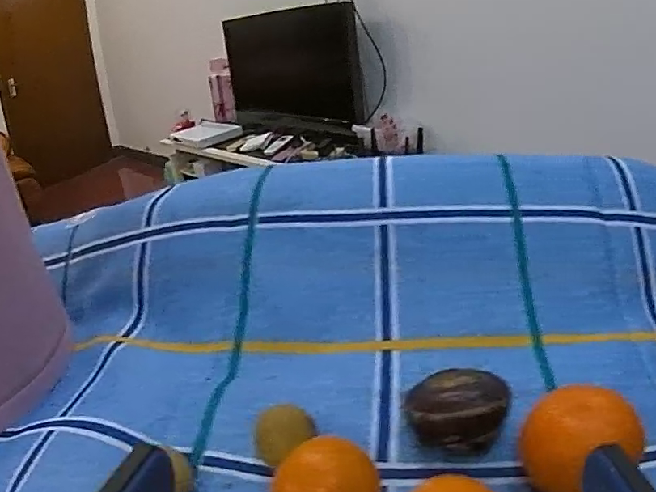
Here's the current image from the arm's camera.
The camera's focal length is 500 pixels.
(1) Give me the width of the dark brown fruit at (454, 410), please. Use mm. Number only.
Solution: 39
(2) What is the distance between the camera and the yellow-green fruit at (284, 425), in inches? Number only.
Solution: 7.2
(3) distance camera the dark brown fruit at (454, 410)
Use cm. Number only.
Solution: 17.9
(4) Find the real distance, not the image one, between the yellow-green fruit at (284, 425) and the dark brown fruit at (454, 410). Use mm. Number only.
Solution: 65
